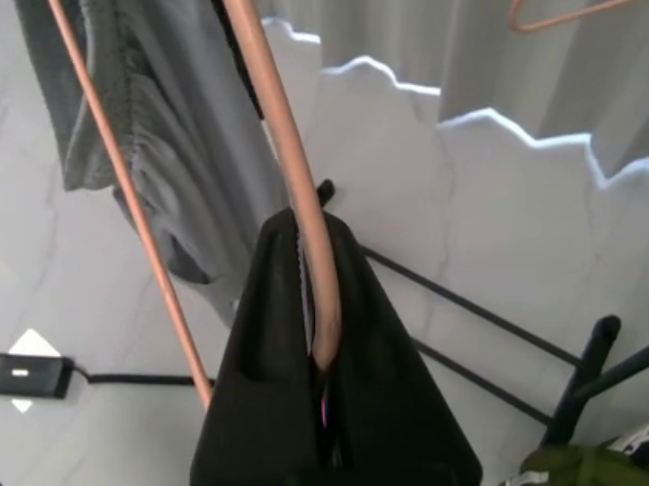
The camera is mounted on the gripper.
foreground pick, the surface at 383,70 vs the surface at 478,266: the surface at 478,266
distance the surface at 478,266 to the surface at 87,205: 1.14 m
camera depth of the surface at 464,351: 1.16 m
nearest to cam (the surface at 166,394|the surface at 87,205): the surface at 166,394
